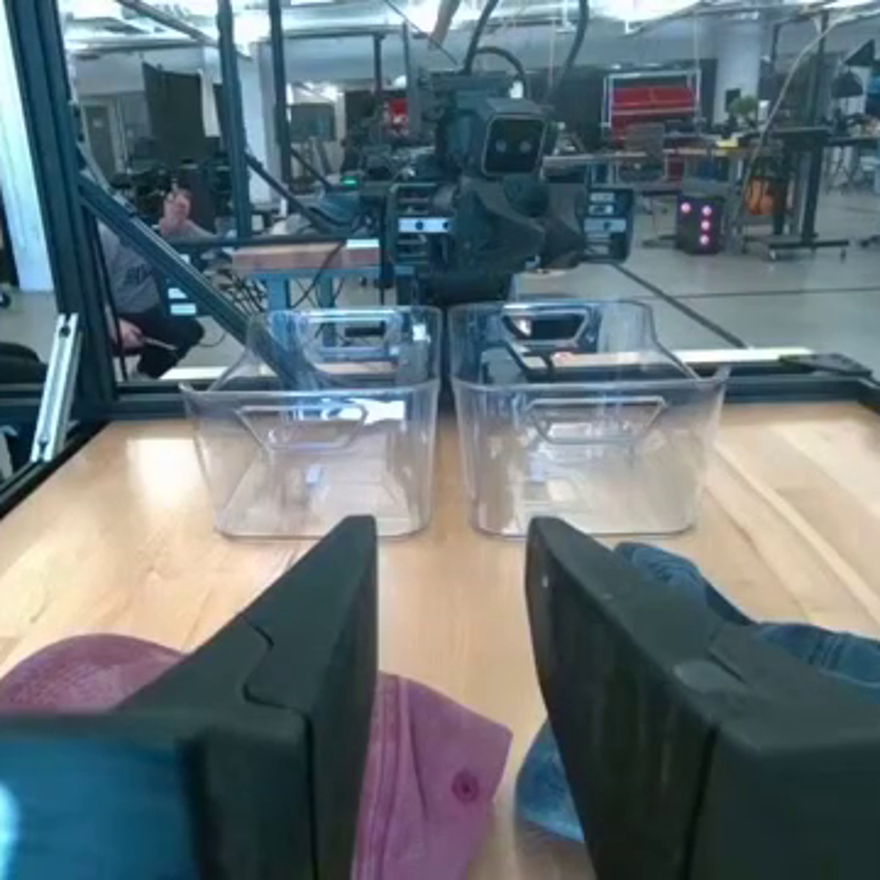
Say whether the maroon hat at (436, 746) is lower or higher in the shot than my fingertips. lower
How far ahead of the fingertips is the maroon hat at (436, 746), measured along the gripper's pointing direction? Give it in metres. 0.128
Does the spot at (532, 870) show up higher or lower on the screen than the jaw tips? lower
